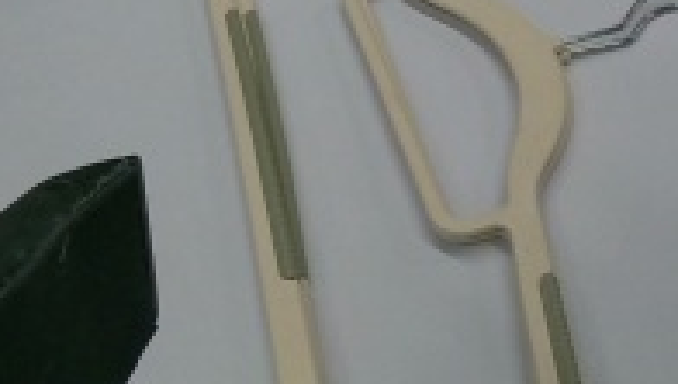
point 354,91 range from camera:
300 millimeters
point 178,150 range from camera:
293 millimeters
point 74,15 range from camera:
365 millimeters
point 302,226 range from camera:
259 millimeters
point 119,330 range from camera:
88 millimeters
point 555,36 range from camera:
303 millimeters
